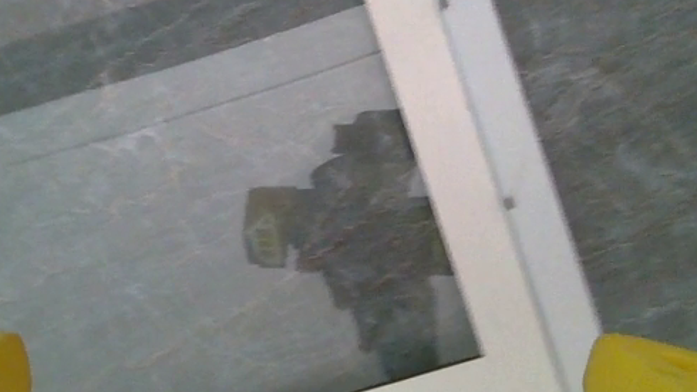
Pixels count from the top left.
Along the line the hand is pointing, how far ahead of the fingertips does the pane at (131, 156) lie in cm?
15.6
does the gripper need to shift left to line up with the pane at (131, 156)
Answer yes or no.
yes
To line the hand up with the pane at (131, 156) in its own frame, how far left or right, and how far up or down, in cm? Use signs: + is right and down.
(-7.9, 3.9)
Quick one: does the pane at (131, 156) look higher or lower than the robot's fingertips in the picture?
higher
